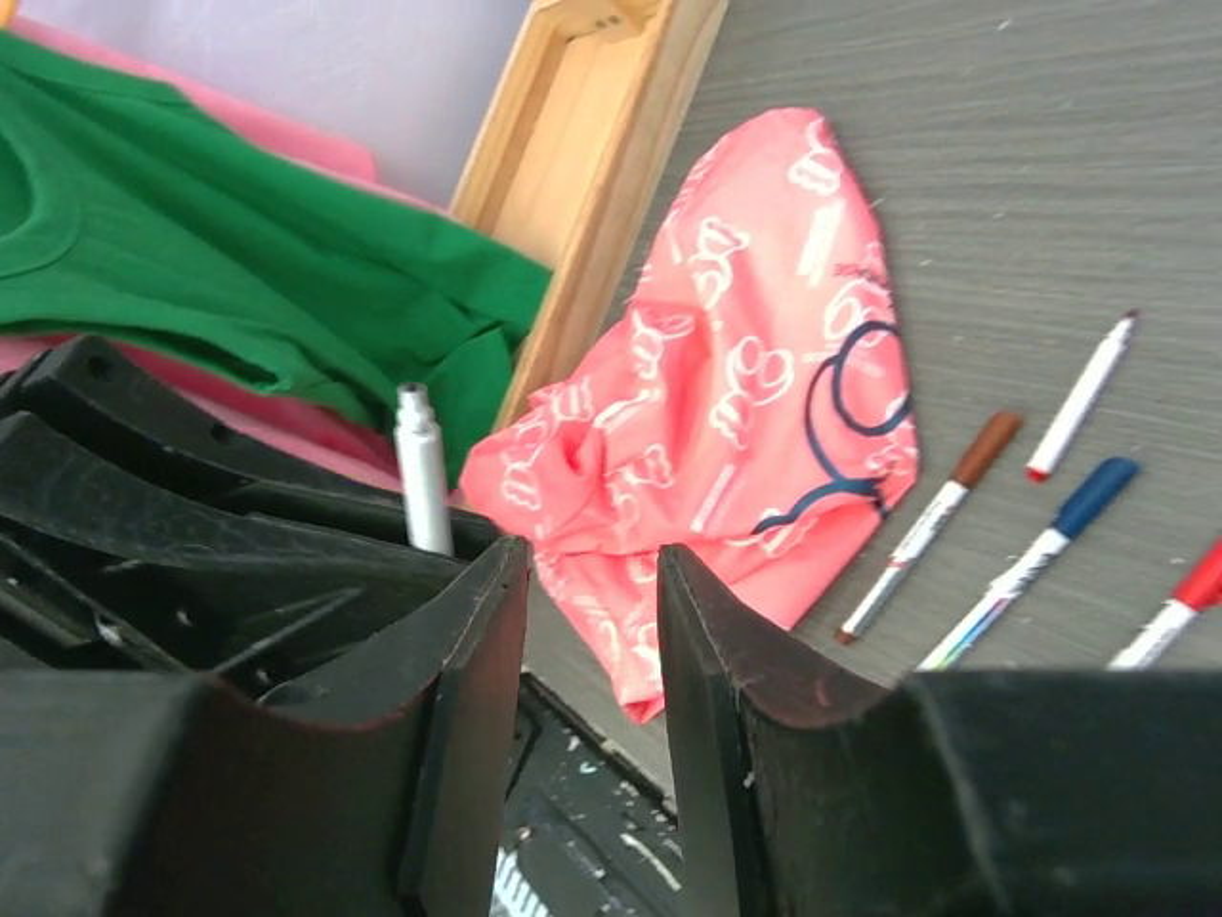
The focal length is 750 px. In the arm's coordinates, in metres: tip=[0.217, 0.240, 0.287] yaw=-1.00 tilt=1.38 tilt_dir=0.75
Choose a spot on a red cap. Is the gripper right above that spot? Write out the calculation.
Red cap: at (1198, 591)
Spot straight below the gripper: (1022, 697)
Offset right in the picture ≈ 0.074 m
Offset up in the picture ≈ 0.031 m
Picture right, in the arm's axes = (cos(yaw), sin(yaw)) = (cos(-1.00), sin(-1.00)) = (0.540, -0.841)
Picture up, in the arm's axes = (-sin(yaw), cos(yaw)) = (0.841, 0.540)
Move = offset right × picture right + offset up × picture up = 0.074 × (0.540, -0.841) + 0.031 × (0.841, 0.540) = (0.066, -0.045) m
Goal = tip + move = (0.217, 0.240) + (0.066, -0.045) = (0.283, 0.195) m
Distance to move = √(0.066² + (-0.045)²) = 0.080 m
Lined up (within 0.02 m)? 0.080 ≥ 0.02, so no
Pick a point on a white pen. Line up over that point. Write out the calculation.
White pen: at (1104, 358)
Spot straight below the gripper: (1022, 697)
Offset right in the picture ≈ 0.069 m
Offset up in the picture ≈ 0.141 m
Picture right, in the arm's axes = (cos(yaw), sin(yaw)) = (cos(-1.00), sin(-1.00)) = (0.540, -0.841)
Picture up, in the arm's axes = (-sin(yaw), cos(yaw)) = (0.841, 0.540)
Move = offset right × picture right + offset up × picture up = 0.069 × (0.540, -0.841) + 0.141 × (0.841, 0.540) = (0.156, 0.018) m
Goal = tip + move = (0.217, 0.240) + (0.156, 0.018) = (0.373, 0.258) m
Distance to move = √(0.156² + 0.018²) = 0.157 m
Lined up before the move (within 0.02 m)? 0.157 ≥ 0.02, so no
